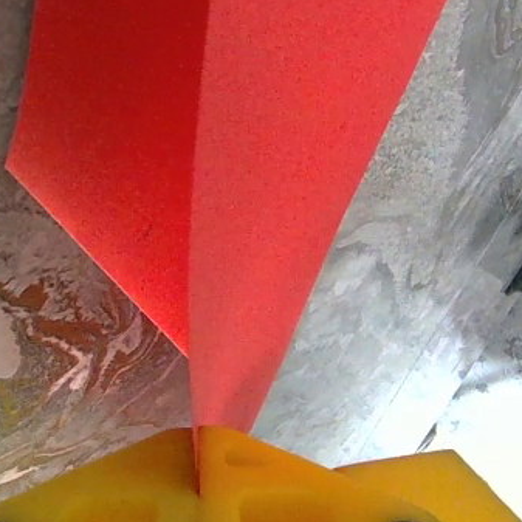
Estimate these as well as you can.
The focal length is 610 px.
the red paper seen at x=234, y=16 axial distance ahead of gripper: 0.4in.
